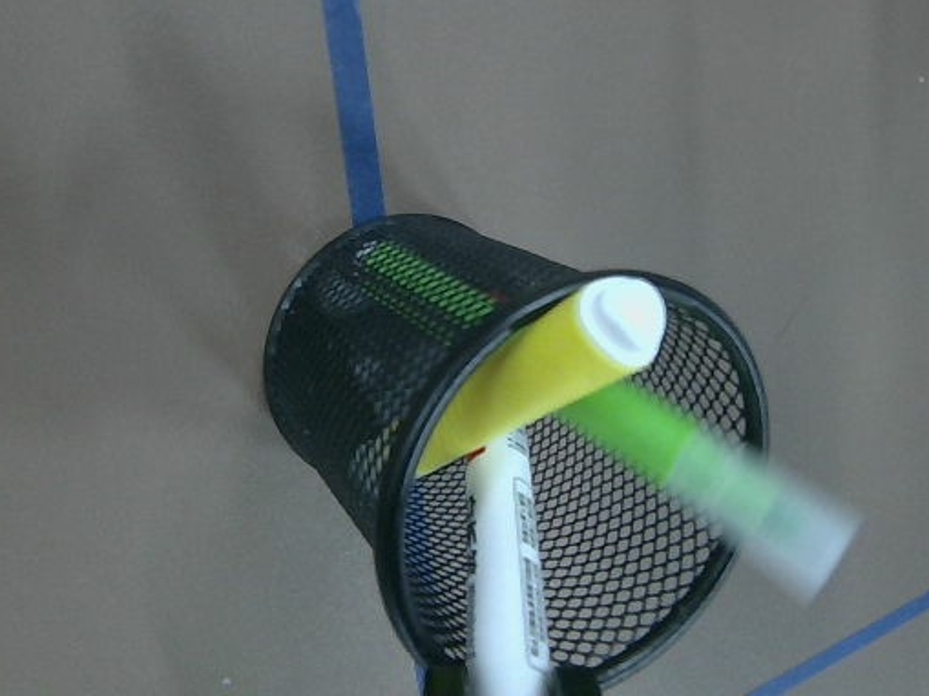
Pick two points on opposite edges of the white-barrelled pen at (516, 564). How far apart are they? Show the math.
Actual size ≈ 1.4 cm
Edge pixels: (475, 564), (541, 564)
Size in pixels = 541 - 475 = 66 px
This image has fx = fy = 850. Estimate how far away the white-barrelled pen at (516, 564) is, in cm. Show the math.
Distance = focal length × actual size / size in pixels = 850 × 1.4 / 66 = 18.0 cm
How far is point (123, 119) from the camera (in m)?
0.202
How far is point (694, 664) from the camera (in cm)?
33.3
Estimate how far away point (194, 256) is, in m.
0.216
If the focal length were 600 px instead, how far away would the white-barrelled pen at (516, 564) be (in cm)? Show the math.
Distance = focal length × actual size / size in pixels = 600 × 1.4 / 66 = 12.7 cm
